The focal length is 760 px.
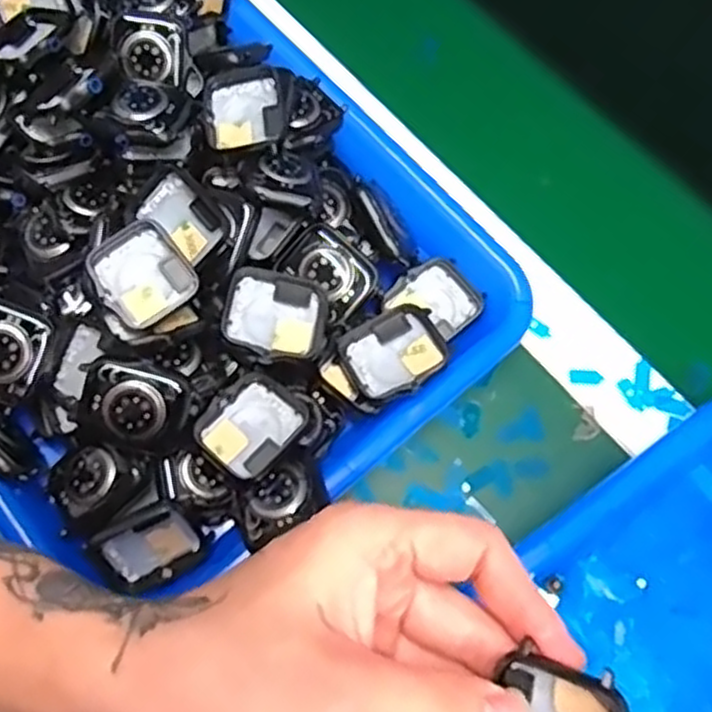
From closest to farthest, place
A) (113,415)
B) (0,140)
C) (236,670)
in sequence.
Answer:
(236,670) < (113,415) < (0,140)

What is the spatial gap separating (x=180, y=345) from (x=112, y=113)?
10.9 cm

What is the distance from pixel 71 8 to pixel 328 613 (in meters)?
0.306

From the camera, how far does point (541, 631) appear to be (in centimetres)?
23.7

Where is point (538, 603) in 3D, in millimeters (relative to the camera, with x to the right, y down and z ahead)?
(53, 73, 239)

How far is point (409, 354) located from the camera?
0.343 metres

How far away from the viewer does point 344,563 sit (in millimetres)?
232

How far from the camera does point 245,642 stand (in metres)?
0.214

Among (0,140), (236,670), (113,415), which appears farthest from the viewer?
(0,140)

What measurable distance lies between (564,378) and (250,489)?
16.3 cm

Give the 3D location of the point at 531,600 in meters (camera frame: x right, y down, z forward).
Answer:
(0.051, 0.072, 0.239)

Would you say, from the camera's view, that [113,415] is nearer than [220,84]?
Yes

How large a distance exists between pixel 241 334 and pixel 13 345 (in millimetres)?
97

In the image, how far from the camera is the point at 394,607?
0.813ft

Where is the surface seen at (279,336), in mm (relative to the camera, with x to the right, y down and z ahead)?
(-33, -9, 323)

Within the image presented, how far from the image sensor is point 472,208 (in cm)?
41.8

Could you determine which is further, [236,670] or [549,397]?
[549,397]

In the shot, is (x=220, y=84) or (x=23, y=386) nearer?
(x=23, y=386)

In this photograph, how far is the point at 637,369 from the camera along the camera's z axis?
0.382 m

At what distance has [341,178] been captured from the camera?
362 millimetres

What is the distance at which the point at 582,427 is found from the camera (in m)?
0.366

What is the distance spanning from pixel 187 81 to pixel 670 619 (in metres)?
0.324

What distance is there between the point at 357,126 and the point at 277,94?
4.9 centimetres
